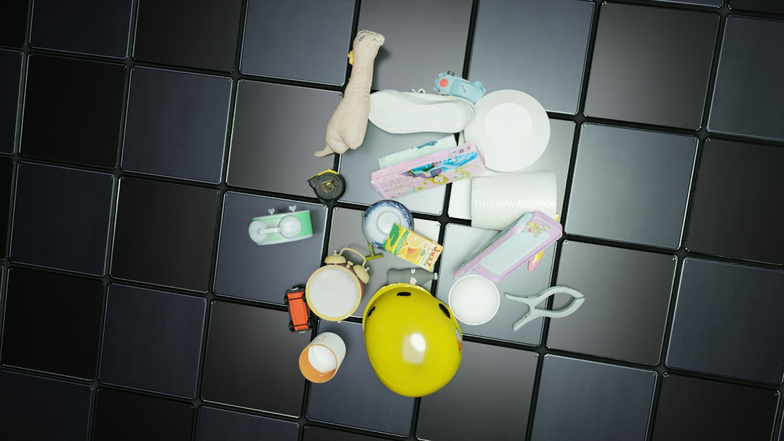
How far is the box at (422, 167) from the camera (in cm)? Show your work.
Edge pixels: (374, 188), (482, 155)
Actual span: about 23.5 cm
Apparent span = sqrt((482 - 374)^2 + (188 - 155)^2) = 113 px
Focal length: about 560 px
Distance = focal length * actual span / apparent span = 560 * 23.5 / 113 = 116.5 cm
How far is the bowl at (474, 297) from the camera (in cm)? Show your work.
Edge pixels: (448, 299), (500, 299)
Actual span: about 11.1 cm
Apparent span = 500 - 448 = 52 px
Distance = focal length * actual span / apparent span = 560 * 11.1 / 52 = 119.5 cm
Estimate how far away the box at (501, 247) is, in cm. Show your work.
Edge pixels: (457, 279), (547, 215)
Actual span: about 21.9 cm
Apparent span = sqrt((547 - 457)^2 + (279 - 215)^2) = 110 px
Distance = focal length * actual span / apparent span = 560 * 21.9 / 110 = 111.5 cm
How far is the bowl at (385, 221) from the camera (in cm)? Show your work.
Edge pixels: (364, 236), (406, 207)
Actual span: about 10.9 cm
Apparent span = sqrt((406 - 364)^2 + (236 - 207)^2) = 51 px
Distance = focal length * actual span / apparent span = 560 * 10.9 / 51 = 119.7 cm
